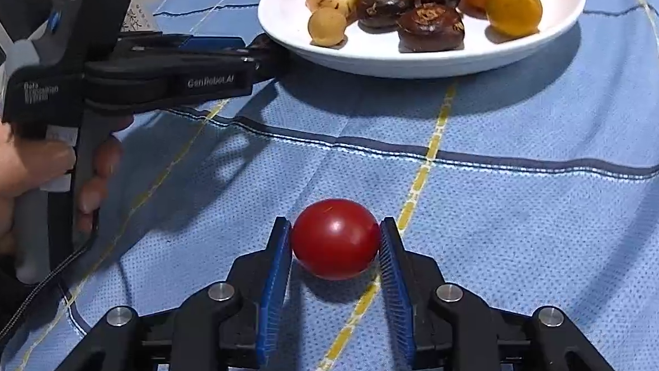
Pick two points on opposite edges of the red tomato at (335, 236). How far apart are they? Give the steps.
True span ≈ 2.9 cm
Edges: (335, 198), (335, 280)
Span in pixels = 280 − 198 = 82 px
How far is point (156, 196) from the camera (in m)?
0.196
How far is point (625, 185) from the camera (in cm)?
11.6
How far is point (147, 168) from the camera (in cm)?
21.7
